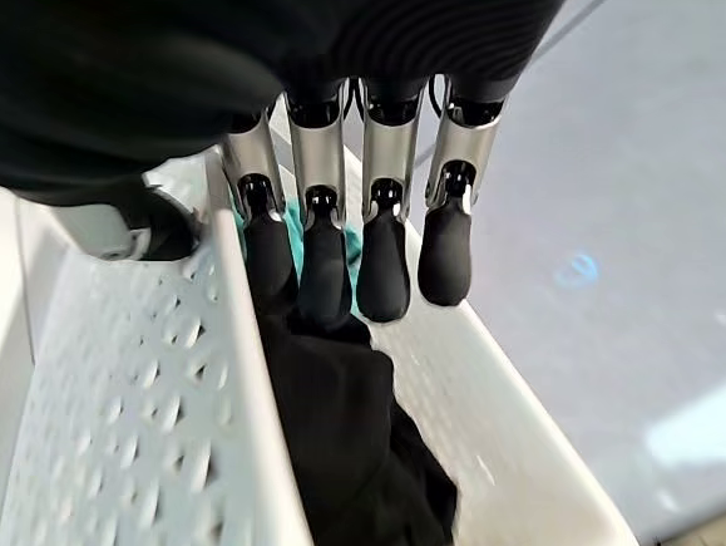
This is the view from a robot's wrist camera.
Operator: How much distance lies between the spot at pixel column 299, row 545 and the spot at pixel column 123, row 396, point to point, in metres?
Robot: 0.079
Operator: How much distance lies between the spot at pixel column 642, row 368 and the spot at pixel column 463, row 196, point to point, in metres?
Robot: 0.623
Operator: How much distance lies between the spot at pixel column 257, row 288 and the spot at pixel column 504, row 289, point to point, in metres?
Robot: 0.609
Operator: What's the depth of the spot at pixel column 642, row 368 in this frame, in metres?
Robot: 0.584
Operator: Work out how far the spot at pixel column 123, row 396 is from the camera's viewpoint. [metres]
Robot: 0.126
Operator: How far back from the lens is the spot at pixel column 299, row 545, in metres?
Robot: 0.084
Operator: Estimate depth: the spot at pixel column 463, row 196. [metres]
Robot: 0.115
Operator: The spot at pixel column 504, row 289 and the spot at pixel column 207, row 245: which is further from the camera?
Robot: spot at pixel column 504, row 289
